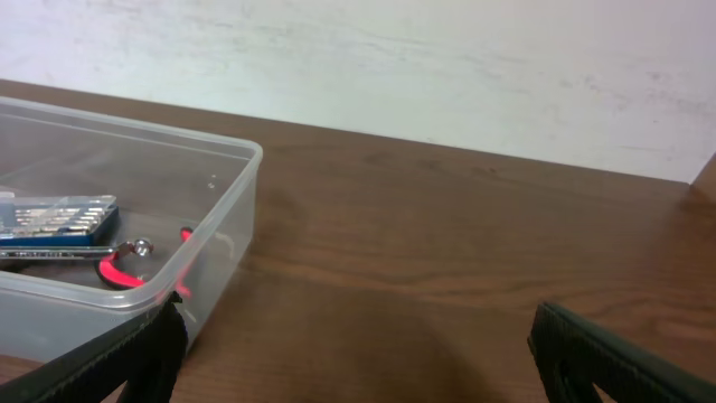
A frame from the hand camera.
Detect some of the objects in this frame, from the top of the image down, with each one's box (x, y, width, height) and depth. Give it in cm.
- clear plastic bin: [0, 97, 262, 265], 37.0 cm
- red handled pliers: [95, 227, 99, 70], 28.7 cm
- metal wrench: [0, 238, 153, 23], 32.1 cm

